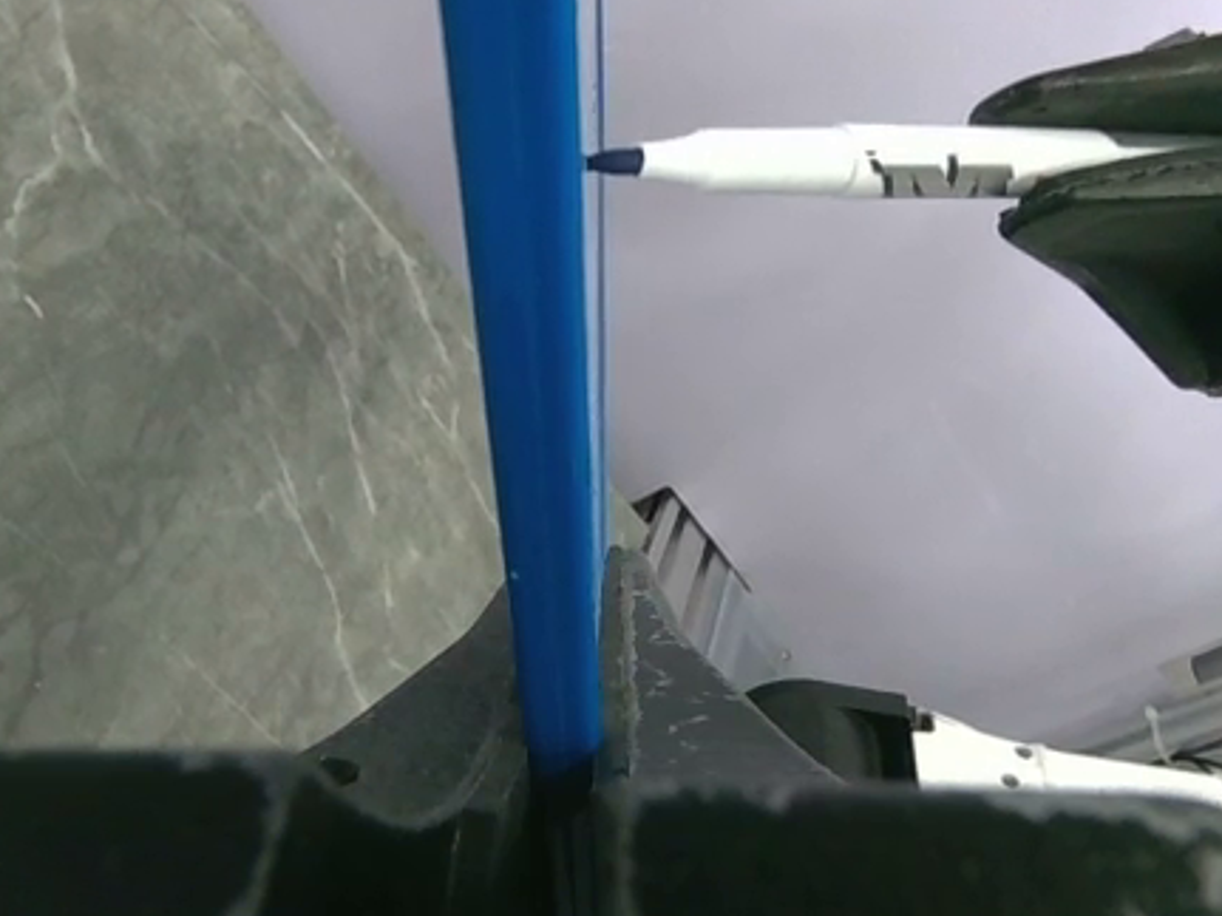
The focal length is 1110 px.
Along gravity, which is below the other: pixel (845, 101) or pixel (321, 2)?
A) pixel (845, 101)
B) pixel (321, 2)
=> B) pixel (321, 2)
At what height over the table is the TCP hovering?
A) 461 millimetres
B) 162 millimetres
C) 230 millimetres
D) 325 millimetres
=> C) 230 millimetres
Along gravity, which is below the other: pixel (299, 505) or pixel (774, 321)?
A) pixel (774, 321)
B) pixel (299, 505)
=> B) pixel (299, 505)
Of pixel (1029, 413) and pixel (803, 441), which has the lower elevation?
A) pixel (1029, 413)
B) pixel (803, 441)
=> B) pixel (803, 441)
